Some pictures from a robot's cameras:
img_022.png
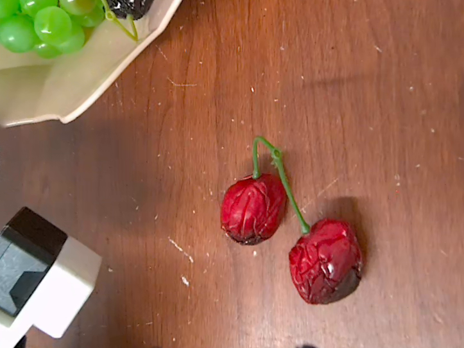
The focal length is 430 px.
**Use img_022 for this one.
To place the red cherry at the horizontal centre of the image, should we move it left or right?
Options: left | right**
left

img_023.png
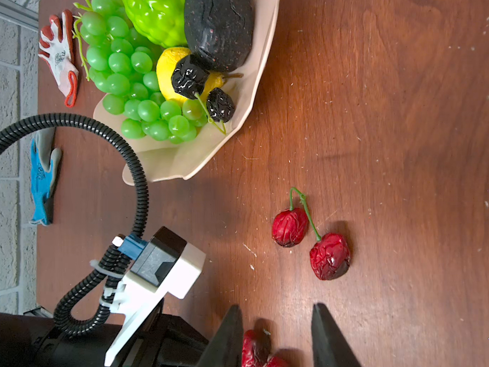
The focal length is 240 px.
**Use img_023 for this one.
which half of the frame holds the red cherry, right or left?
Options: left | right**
right

